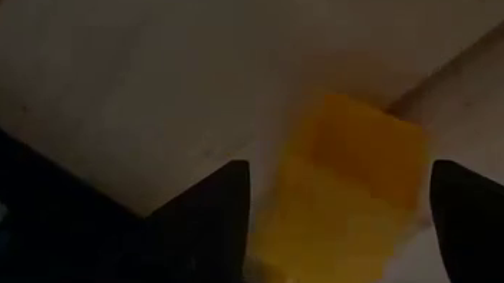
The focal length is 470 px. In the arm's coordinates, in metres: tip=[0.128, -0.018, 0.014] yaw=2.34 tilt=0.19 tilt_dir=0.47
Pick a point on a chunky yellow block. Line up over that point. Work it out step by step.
Chunky yellow block: at (335, 220)
Going straight down, the gripper lands at: (347, 185)
Gap right in the image ~ -0.002 m
Gap up in the image ~ -0.008 m
Image right, in the arm's axes = (cos(yaw), sin(yaw)) = (cos(2.34), sin(2.34)) = (-0.696, 0.718)
Image up, in the arm's axes = (-sin(yaw), cos(yaw)) = (-0.718, -0.696)
Move = gap right * image right + gap up * image up = -0.002 * (-0.696, 0.718) + (-0.008) * (-0.718, -0.696) = (0.007, 0.004) m
Goal = tip + move = (0.128, -0.018) + (0.007, 0.004) = (0.135, -0.014) m
Distance to move = sqrt(0.007**2 + 0.004**2) = 0.008 m
Already lined up (within 0.02 m)? 0.008 < 0.02, so yes
